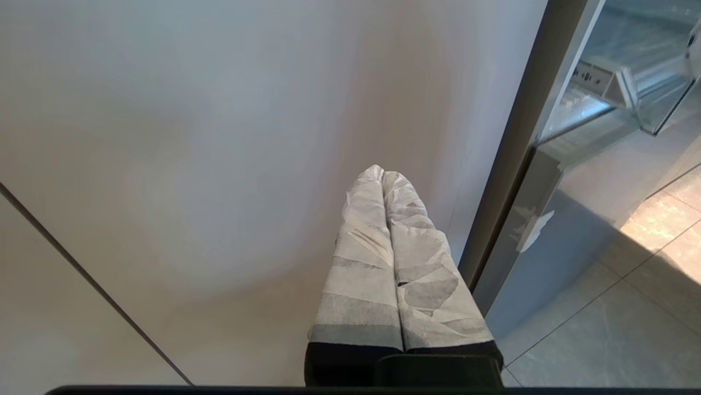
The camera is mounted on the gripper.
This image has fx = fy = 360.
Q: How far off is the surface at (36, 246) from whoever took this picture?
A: 27.4 cm
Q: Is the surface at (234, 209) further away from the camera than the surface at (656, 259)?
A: No
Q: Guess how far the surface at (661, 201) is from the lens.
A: 158.6 cm
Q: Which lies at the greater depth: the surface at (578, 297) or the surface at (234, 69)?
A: The surface at (578, 297)
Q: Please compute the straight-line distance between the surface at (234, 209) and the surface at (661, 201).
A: 195.0 cm
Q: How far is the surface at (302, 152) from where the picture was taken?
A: 35.4 cm
